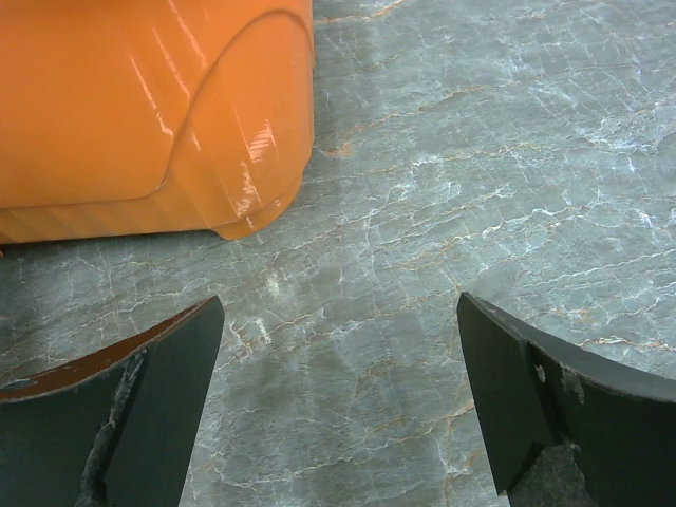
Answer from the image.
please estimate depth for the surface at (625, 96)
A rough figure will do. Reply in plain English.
I'd say 30 cm.
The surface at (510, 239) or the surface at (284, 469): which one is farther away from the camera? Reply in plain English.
the surface at (510, 239)
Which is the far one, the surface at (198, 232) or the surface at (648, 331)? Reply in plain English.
The surface at (198, 232) is more distant.
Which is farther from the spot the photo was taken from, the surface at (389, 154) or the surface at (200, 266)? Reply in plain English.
The surface at (389, 154) is the farther one.
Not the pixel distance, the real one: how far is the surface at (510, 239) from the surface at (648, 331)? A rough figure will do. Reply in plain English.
8 cm or so.
